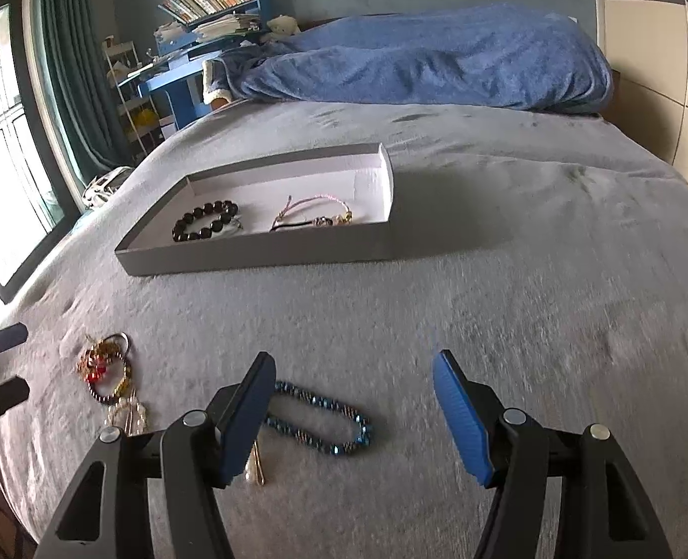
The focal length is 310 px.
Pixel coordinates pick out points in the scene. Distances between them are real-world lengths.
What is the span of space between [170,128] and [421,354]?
2.176 m

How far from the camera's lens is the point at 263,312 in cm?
22.4

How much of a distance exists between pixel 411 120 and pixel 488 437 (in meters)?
0.633

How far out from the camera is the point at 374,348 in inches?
7.44

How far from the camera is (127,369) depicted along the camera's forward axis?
0.635 ft

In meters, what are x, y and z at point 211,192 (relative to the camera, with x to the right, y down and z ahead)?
(-0.195, -0.128, 0.413)

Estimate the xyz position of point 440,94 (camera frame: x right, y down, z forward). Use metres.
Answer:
(0.280, -0.547, 0.758)

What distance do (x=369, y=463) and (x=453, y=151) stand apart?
17.17 inches

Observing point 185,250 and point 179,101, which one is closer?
point 185,250

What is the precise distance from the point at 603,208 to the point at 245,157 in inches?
22.41

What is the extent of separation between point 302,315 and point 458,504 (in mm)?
158

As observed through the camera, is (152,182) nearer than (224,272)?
No

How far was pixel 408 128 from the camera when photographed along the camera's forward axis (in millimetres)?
526

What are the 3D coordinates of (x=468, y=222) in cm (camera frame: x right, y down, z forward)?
(12.0, -5.5, 27.6)

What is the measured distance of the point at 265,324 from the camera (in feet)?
0.707

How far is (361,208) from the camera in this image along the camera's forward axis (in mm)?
312

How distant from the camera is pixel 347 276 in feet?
0.793

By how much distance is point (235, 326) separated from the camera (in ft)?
0.715

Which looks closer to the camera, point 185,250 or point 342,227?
point 342,227

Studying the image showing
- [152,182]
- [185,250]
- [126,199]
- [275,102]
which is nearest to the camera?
[185,250]

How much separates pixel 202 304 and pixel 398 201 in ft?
0.727

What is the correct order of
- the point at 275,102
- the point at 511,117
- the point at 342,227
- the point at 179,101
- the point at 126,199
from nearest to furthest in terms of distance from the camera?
the point at 342,227, the point at 126,199, the point at 511,117, the point at 275,102, the point at 179,101

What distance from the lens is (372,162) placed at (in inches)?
14.74
